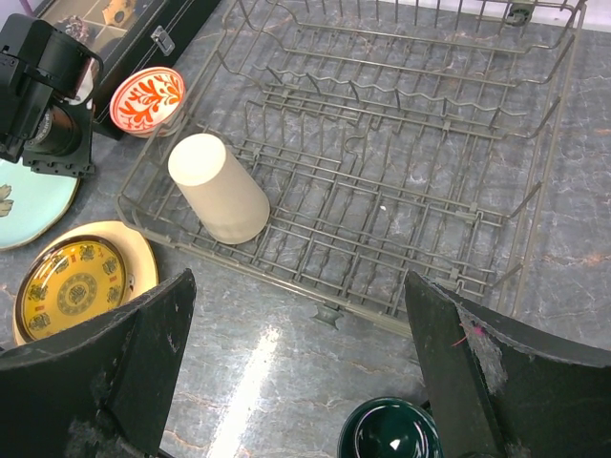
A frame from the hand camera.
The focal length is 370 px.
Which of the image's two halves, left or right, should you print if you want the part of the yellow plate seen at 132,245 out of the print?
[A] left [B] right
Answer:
B
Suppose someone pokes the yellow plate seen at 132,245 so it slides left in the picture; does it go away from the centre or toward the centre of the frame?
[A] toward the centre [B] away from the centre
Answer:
B
